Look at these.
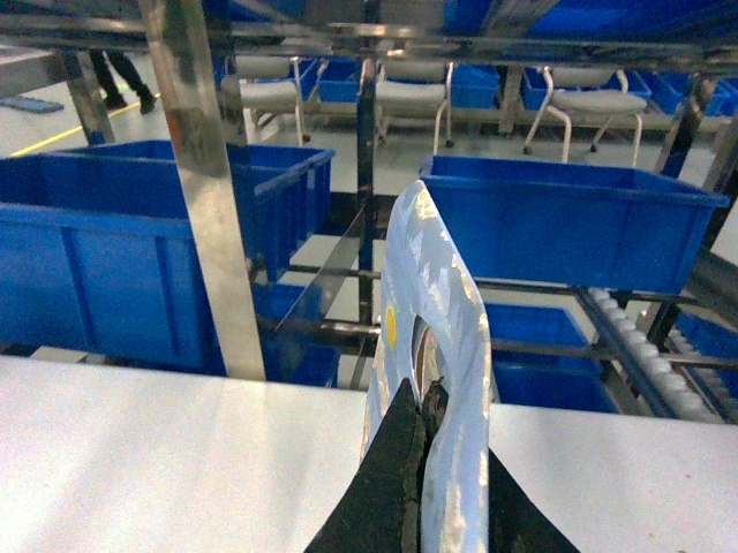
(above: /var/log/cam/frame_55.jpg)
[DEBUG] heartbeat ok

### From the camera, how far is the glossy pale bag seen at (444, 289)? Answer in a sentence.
It's about 8.9 centimetres away.

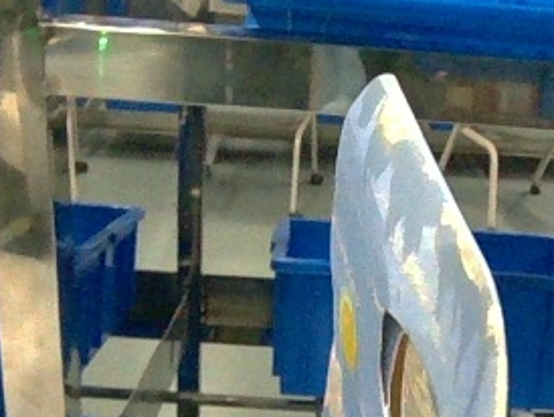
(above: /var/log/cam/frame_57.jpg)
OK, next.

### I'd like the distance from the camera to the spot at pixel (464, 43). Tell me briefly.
Looks like 45.0 centimetres.

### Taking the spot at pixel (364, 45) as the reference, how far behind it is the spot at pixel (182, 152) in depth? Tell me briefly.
Roughly 70.3 centimetres.

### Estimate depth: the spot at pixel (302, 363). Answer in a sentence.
The depth is 96.2 centimetres.

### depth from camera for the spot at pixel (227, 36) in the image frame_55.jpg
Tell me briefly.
Somewhere near 28.8 centimetres.

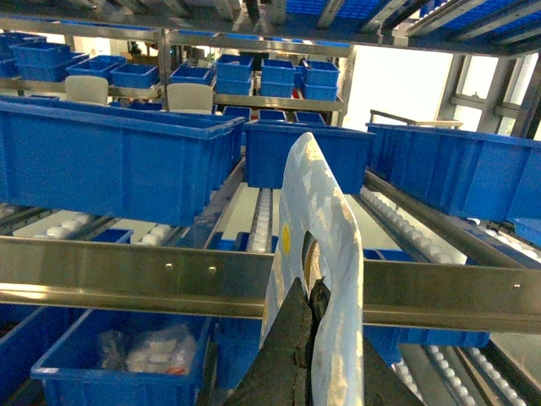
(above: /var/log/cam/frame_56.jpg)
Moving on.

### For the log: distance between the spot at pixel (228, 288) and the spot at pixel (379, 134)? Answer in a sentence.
They're about 82.1 centimetres apart.

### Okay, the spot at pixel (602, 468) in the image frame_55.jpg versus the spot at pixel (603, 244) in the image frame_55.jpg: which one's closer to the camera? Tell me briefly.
the spot at pixel (602, 468) in the image frame_55.jpg

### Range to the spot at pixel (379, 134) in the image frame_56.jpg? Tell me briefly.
109.6 centimetres from the camera.

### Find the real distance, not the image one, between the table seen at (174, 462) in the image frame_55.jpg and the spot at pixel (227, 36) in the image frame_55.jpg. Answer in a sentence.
That's roughly 30.6 centimetres.

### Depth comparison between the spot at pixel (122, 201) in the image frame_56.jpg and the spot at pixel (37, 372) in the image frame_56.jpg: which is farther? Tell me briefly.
the spot at pixel (37, 372) in the image frame_56.jpg

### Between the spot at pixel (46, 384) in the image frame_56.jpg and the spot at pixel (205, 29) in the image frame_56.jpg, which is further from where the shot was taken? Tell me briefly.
Probably the spot at pixel (205, 29) in the image frame_56.jpg.

